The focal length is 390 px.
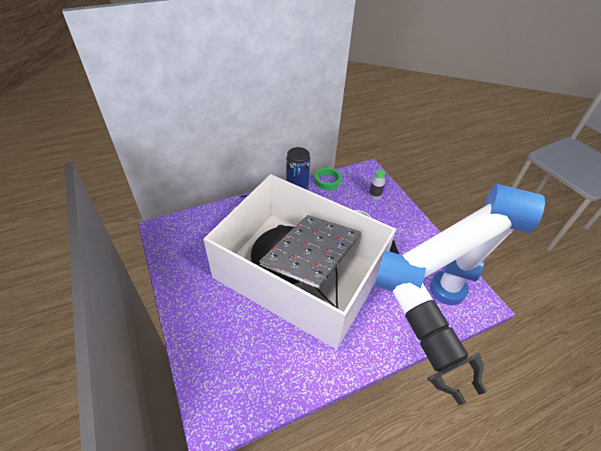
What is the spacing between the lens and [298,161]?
4.037ft

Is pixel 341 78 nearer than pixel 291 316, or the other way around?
pixel 291 316

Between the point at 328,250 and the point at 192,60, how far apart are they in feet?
2.53

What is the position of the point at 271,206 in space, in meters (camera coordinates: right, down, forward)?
(-0.092, -0.061, 1.235)

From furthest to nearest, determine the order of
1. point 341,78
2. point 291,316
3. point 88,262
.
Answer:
point 341,78
point 291,316
point 88,262

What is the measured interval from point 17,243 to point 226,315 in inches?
77.10

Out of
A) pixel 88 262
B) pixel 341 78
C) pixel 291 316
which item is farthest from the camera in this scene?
pixel 341 78

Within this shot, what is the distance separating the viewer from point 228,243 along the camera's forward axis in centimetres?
108.4

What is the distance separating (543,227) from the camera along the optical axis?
2.52 meters

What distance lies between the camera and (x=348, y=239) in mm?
1033

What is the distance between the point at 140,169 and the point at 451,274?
1.13 metres

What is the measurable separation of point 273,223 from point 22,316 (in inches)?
62.63

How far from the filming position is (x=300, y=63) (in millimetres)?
1409

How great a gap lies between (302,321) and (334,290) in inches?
6.09

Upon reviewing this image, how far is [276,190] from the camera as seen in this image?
1172 millimetres

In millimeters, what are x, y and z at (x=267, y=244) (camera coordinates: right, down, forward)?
(-93, 55, 1101)

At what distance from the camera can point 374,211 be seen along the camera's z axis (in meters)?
1.30

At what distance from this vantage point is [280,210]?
122.6 centimetres

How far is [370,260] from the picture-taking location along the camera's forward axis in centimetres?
114.8

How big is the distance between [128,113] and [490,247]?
115.3cm

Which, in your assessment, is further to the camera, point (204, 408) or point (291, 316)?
point (291, 316)

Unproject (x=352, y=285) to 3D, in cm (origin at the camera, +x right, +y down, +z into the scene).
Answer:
(14.7, 16.9, 109.5)
